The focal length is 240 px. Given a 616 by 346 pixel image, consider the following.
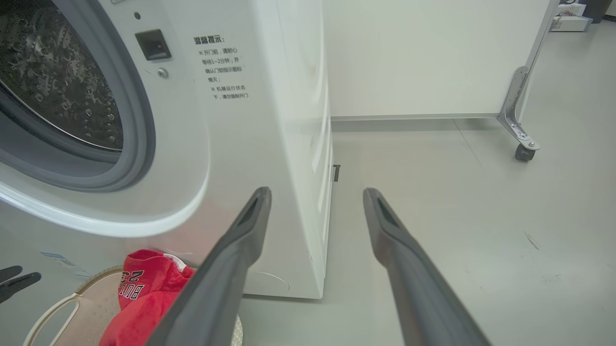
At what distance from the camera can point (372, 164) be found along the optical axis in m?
0.713

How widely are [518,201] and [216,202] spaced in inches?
26.41

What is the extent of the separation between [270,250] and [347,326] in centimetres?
21.2

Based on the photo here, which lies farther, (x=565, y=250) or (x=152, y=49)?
(x=565, y=250)

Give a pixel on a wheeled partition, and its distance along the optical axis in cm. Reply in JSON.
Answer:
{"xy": [433, 57], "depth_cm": 65.9}

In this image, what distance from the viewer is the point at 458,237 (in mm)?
500

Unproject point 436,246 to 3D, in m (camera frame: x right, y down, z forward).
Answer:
(0.274, 0.153, 0.490)

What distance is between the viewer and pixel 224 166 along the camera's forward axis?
0.220 metres

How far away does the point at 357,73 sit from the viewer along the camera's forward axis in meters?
0.714

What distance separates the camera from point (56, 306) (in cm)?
32.6

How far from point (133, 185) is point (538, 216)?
30.26 inches

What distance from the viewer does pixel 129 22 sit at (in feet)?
0.526

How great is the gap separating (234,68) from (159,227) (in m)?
0.252

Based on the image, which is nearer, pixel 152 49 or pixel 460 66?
pixel 152 49

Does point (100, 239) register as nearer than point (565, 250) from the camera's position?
Yes

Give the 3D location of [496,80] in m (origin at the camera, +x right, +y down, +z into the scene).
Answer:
(0.565, -0.273, 0.678)

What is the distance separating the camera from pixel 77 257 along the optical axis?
408mm

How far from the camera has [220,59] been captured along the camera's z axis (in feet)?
0.510
